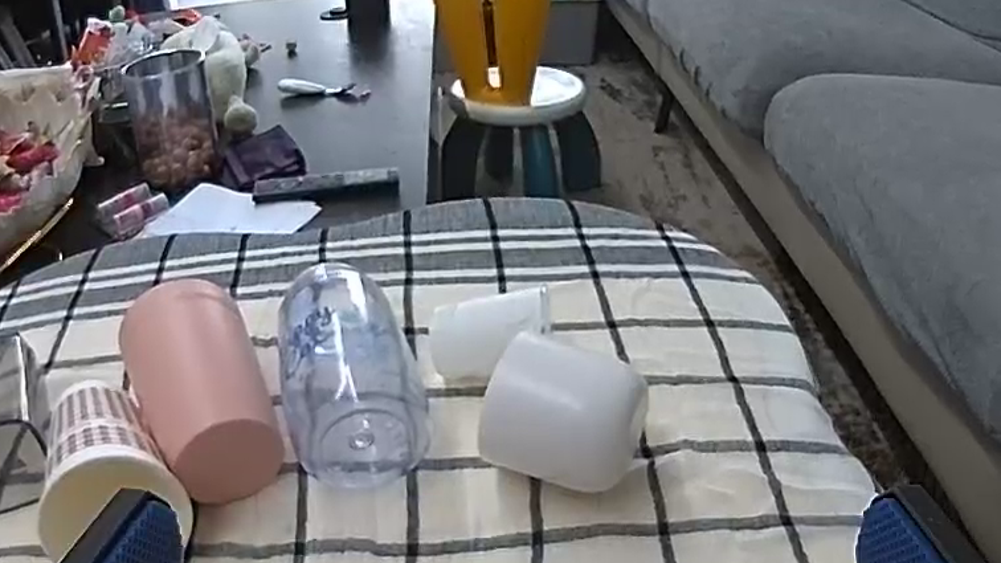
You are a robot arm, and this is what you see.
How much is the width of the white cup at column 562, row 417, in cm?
roughly 7.2 centimeters
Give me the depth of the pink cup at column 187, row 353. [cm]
Looks like 38.0 centimeters.
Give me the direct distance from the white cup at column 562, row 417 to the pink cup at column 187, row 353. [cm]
About 18.6 centimeters.
